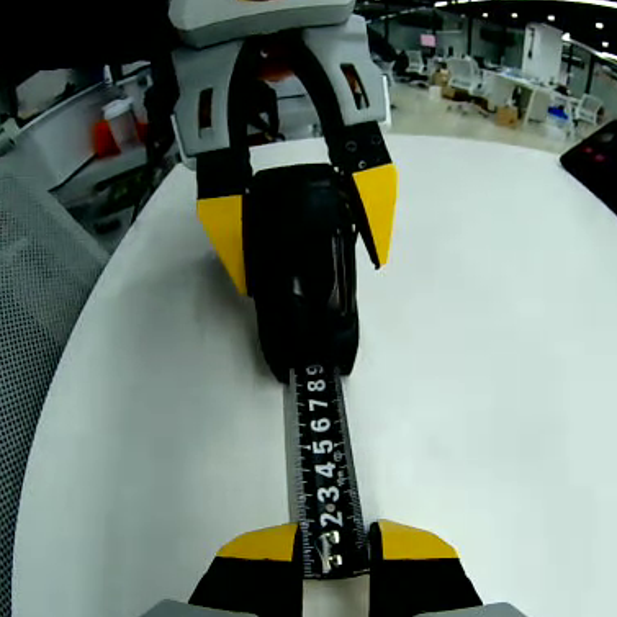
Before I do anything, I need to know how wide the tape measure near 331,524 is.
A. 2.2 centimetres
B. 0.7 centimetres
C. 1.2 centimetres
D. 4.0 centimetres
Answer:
A. 2.2 centimetres
